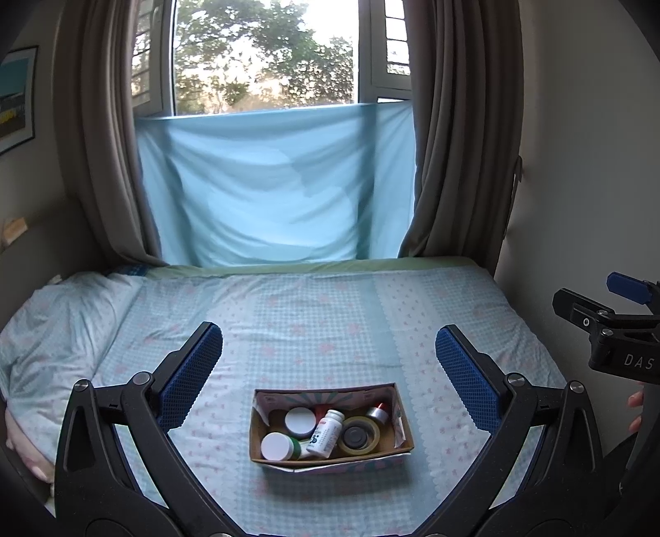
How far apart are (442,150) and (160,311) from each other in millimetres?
1198

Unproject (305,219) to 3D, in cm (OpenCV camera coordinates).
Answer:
(-11.6, -15.7, 118.3)

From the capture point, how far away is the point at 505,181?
855 mm

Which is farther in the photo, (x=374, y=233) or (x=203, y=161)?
(x=374, y=233)

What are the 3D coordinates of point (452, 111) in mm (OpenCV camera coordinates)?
(438, -505, 735)

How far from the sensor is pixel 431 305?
2.672 feet

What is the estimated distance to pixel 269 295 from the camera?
876 millimetres

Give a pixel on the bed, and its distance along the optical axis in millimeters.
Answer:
(330, 313), 805 millimeters

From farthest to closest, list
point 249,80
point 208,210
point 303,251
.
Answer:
point 303,251 → point 208,210 → point 249,80

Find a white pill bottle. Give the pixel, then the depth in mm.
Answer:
(325, 433), 409 mm

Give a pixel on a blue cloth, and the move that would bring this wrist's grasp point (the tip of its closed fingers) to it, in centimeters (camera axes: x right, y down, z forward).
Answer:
(272, 186), offset (-25.6, -32.9, 94.8)

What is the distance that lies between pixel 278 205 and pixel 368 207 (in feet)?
1.381

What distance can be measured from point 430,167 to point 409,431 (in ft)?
2.753

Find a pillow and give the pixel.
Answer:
[62,326]

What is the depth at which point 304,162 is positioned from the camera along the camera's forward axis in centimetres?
103.2

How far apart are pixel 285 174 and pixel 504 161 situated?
3.114 ft

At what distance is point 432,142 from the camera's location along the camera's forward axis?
2.677 feet

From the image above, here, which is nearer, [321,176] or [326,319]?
[326,319]

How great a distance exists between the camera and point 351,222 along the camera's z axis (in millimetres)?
1212

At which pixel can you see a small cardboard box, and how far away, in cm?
[402,427], 41.7 cm

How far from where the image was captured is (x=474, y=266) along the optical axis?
0.995 metres

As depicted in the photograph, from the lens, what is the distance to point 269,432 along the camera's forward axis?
0.469 meters
